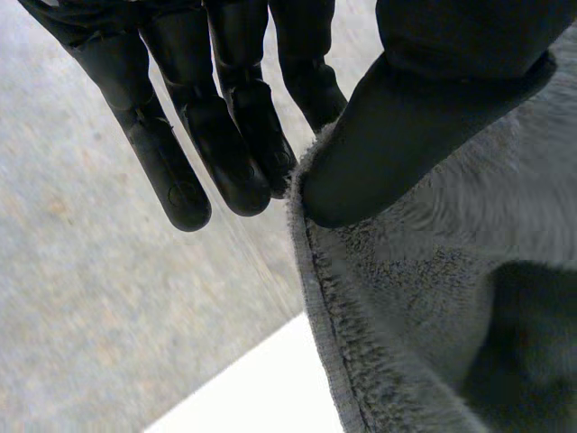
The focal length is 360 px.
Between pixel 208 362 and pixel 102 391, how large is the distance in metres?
0.18

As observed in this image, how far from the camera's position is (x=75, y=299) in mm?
596

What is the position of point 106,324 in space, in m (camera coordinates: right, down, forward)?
(-0.316, 0.182, 0.609)

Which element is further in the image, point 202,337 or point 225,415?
point 202,337

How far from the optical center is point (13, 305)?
22.32 inches

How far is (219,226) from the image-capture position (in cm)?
68.9

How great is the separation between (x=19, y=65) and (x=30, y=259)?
1.081 ft

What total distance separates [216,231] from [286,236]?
0.14 meters

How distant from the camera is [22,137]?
0.59 metres

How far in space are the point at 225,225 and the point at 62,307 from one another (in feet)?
1.01

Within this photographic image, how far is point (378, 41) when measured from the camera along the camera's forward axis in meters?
0.86

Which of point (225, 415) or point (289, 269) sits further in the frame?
point (289, 269)

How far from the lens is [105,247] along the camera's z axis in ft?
2.03

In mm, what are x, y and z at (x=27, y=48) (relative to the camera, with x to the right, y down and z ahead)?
(-449, -294, 602)

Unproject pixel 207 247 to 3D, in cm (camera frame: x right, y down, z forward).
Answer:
(-15.6, 5.4, 67.8)

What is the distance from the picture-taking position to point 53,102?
61.0cm

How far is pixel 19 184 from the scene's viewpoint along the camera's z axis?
22.96 inches

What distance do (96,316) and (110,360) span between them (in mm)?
80

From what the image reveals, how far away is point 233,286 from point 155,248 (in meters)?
0.16

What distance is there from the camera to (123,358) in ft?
2.01
